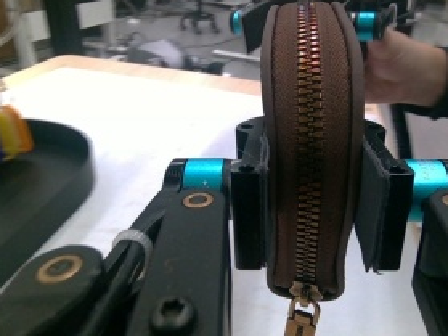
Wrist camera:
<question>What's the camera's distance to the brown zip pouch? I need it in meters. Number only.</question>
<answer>0.085</answer>
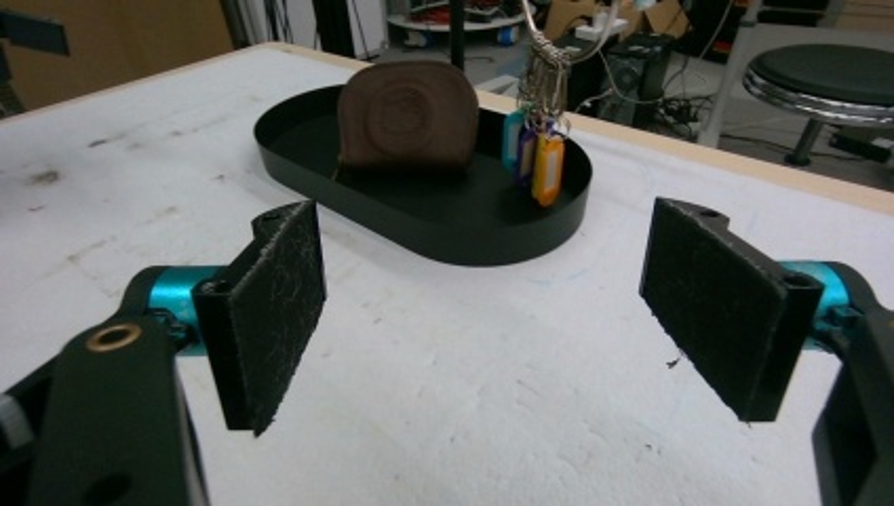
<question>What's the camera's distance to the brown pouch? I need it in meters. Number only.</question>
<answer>0.348</answer>
